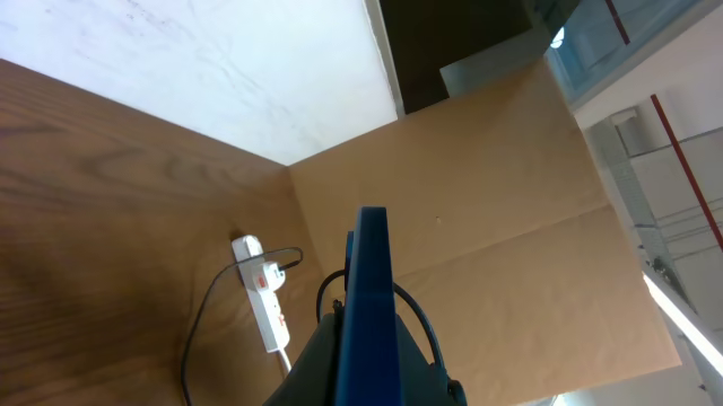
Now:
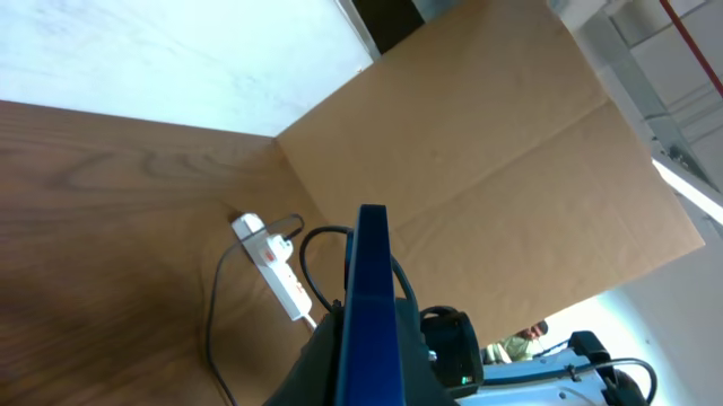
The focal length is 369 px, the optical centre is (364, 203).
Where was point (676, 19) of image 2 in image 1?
[674, 142]
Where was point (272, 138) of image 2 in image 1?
[285, 166]
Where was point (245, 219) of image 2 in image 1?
[247, 240]
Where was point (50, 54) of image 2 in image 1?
[120, 52]
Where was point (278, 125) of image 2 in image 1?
[294, 156]
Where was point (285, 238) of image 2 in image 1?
[280, 268]
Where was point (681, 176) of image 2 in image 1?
[662, 289]
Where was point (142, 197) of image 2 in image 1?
[158, 198]
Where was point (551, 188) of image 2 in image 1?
[542, 275]
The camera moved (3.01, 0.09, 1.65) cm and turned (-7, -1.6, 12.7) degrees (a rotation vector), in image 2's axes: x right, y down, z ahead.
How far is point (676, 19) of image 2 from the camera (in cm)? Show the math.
Match in image 1: (674, 142)
Lens distortion: small
With the camera's turn undone = (674, 142) rotated by (7, 1.6, -12.7) degrees = (677, 19)
Shift in x = 677 - 676 = 1 px, too small to triangulate
Depth ~ 233.2 cm
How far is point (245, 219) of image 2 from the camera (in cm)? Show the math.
Match in image 1: (247, 240)
Lens distortion: small
With the camera's turn undone = (247, 240) rotated by (7, 1.6, -12.7) degrees = (265, 218)
Shift in x = 265 - 245 = 20 px
Pixels from centre = 265 - 364 = -99 px
Depth = (focal length * move right - pixels from centre * move ahead) / shift = (369 * 3.01 - (-99) * 1.65) / 20 = (1110.69 - (-163.35)) / 20 = 1274.04 / 20 = 63.7 cm
